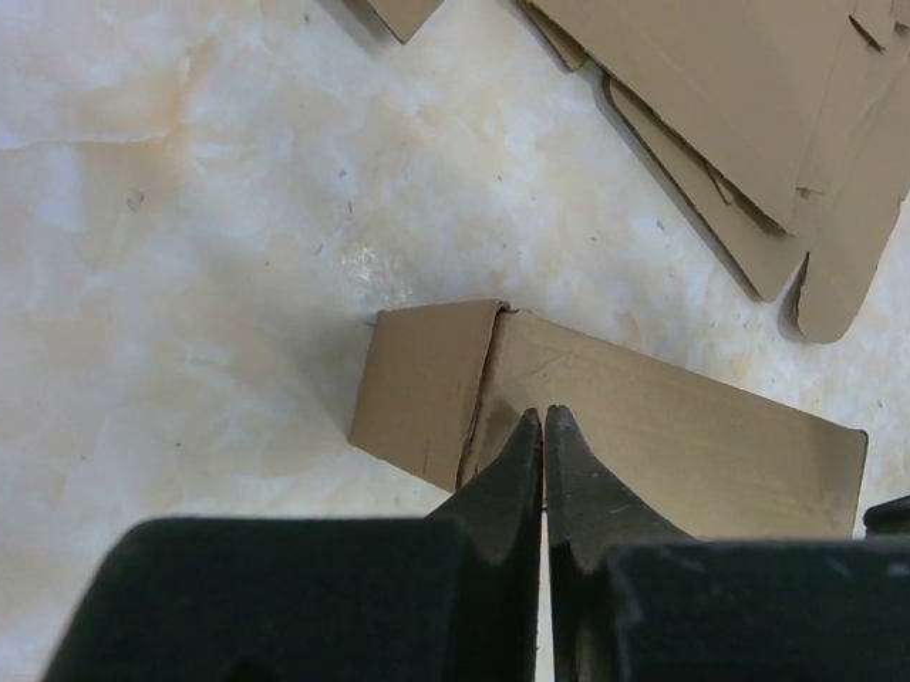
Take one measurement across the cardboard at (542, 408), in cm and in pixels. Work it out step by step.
Real size ≈ 19.6 cm
Endpoints: (364, 375), (862, 468)
Size in the image = √((862 - 364)² + (468 - 375)²) = 507 px
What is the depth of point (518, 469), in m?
0.103
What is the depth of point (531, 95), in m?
0.270
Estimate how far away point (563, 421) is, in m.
0.134
